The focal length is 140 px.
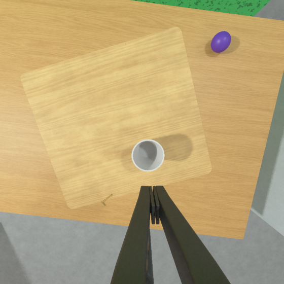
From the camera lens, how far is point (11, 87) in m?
0.376

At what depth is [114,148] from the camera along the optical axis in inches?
15.59

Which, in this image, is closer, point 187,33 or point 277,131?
point 187,33

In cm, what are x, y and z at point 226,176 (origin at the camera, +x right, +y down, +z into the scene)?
(24.3, 10.0, 40.6)

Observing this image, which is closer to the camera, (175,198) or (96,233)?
(175,198)

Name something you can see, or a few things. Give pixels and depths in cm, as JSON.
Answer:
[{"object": "ball", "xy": [221, 41], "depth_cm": 32.3}, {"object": "cup", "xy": [147, 155], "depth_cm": 39.4}, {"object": "hex key", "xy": [105, 199], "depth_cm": 41.2}]

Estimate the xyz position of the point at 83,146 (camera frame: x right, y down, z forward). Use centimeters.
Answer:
(-16.3, 1.2, 39.5)

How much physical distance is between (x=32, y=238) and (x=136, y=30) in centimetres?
178.8

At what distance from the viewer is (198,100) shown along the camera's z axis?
0.378 metres

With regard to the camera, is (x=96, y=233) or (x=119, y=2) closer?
(x=119, y=2)

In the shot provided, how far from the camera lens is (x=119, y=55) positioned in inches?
14.34

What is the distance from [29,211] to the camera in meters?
0.422

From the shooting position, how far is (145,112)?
383 millimetres

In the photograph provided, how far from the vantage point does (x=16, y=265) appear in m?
1.326

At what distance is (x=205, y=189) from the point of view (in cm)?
41.1

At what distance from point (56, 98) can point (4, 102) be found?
5.58 inches

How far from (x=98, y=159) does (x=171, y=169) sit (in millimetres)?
210

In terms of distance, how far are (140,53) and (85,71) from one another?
0.487 feet
